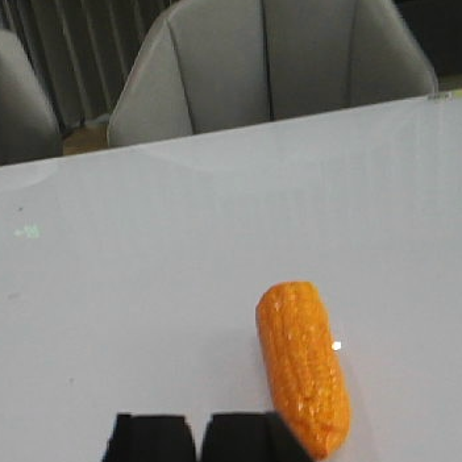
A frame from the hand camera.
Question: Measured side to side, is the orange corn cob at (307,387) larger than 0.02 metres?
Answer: yes

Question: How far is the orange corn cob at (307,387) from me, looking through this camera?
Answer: roughly 13.1 inches

